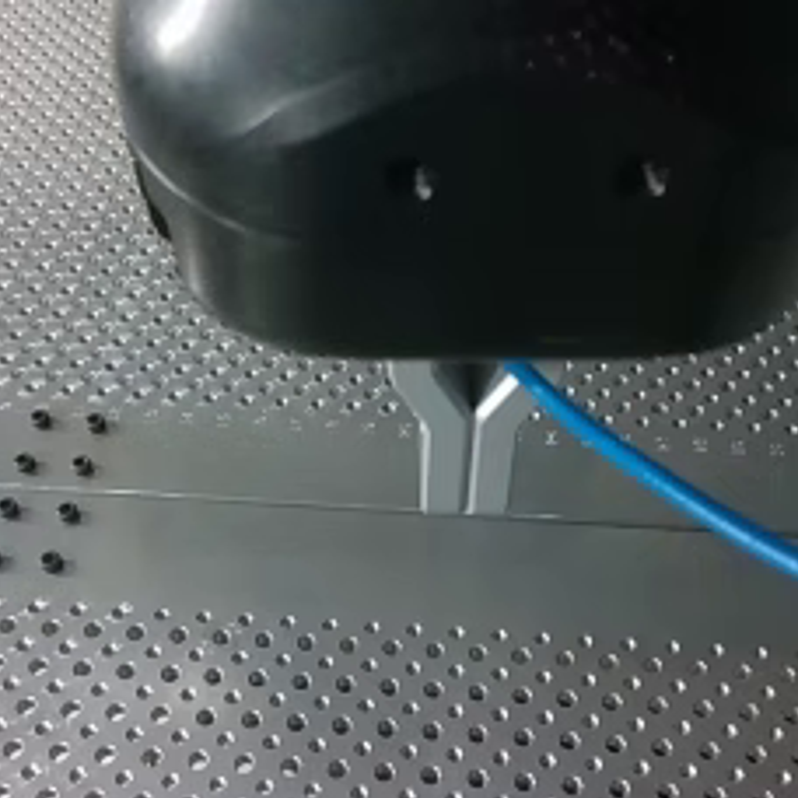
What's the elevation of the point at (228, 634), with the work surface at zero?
0.000m.
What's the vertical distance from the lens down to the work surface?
0.437m.
